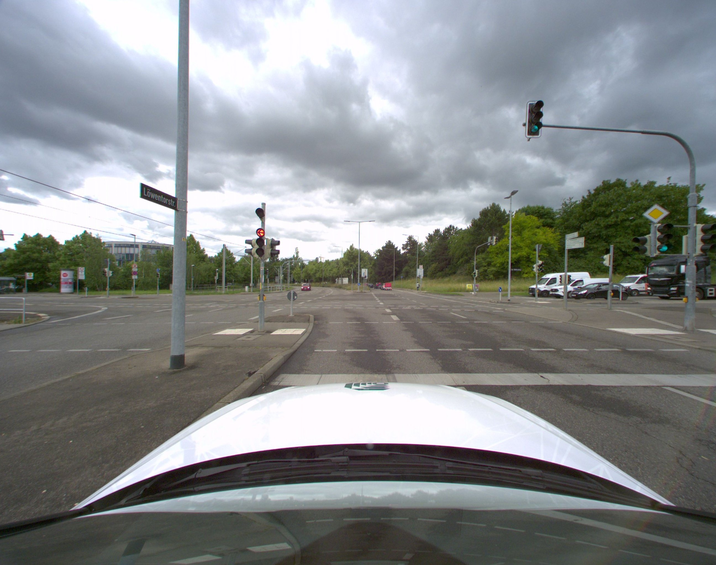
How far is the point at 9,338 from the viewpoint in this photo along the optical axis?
25.4 feet

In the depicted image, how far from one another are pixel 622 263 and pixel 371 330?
52.5m

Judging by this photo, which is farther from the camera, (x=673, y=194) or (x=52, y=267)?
(x=52, y=267)

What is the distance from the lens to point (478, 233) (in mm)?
53343

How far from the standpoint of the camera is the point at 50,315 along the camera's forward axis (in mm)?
13599

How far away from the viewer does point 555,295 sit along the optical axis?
2650cm

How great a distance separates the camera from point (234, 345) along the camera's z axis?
637 cm

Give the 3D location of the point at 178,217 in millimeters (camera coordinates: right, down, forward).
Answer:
(-2974, -1009, 4325)

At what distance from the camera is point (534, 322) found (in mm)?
9721

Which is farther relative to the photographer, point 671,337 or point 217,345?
point 671,337

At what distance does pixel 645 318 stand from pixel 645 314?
120cm

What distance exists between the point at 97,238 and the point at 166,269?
12254 mm

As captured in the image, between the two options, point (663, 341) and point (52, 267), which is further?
point (52, 267)

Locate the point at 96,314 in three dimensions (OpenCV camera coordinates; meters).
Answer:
(-13.91, 1.72, 13.97)

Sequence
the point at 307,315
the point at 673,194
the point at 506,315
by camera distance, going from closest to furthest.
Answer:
the point at 307,315, the point at 506,315, the point at 673,194

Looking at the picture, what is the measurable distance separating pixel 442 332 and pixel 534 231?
47703 millimetres

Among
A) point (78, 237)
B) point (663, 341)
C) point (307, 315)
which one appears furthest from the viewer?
point (78, 237)

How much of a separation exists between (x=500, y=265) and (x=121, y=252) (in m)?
89.1

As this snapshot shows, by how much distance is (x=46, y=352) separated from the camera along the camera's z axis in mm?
6043

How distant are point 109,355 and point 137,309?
13433 millimetres

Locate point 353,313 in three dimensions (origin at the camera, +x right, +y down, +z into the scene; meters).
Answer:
(-0.44, 1.56, 13.03)

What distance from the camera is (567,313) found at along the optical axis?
12206 millimetres

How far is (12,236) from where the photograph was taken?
25.5 m
